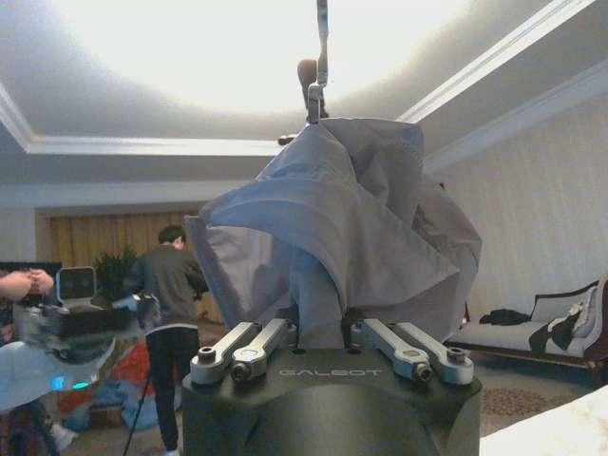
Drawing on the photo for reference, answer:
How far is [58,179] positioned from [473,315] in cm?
486.8

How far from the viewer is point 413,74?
3058 millimetres

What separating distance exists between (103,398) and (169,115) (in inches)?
99.99

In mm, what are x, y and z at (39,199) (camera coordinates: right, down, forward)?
(-2761, -339, 3923)

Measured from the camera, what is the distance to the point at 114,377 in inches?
133.58

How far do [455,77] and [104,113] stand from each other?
9.585ft

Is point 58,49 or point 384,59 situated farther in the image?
point 384,59

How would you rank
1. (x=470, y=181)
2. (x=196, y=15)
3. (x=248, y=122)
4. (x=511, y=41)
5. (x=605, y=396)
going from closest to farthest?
(x=605, y=396), (x=196, y=15), (x=511, y=41), (x=248, y=122), (x=470, y=181)

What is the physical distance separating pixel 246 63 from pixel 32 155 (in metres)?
2.107

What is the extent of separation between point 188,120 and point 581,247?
3.689m

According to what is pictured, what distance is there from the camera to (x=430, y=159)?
192.01 inches

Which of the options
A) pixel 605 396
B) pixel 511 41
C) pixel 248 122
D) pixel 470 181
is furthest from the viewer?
pixel 470 181

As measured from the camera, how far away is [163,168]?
156.48 inches

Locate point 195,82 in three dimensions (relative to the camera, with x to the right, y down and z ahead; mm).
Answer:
(-755, -1084, 2694)

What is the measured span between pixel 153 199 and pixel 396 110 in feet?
9.529

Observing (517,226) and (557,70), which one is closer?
(557,70)

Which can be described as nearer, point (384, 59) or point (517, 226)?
point (384, 59)

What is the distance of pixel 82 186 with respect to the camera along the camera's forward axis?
4.118m

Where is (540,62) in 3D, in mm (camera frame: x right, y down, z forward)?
(1884, -1319, 2869)

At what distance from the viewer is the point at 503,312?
13.068 ft

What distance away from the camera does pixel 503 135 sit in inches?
155.10

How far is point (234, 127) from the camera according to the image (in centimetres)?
356.1

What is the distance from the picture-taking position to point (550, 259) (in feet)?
11.704
